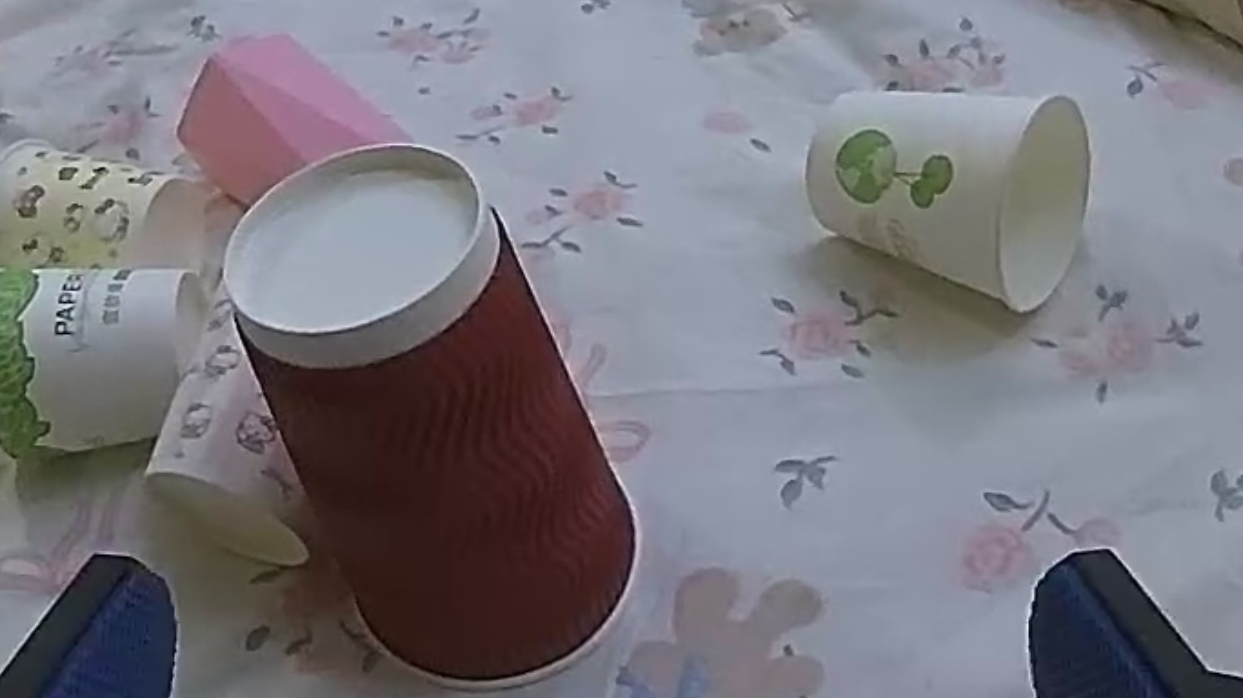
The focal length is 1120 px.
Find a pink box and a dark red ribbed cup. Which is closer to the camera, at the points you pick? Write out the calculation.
Pink box: pixel (282, 117), depth ≈ 39.7 cm
Dark red ribbed cup: pixel (435, 433), depth ≈ 22.9 cm
Depths: 22.9 < 39.7
Answer: dark red ribbed cup
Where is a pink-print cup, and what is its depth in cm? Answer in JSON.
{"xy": [220, 451], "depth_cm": 28.3}
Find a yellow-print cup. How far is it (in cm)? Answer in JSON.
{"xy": [80, 202], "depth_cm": 36.7}
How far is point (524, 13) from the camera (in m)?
0.539
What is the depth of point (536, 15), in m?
0.535
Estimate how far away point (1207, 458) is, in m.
0.292
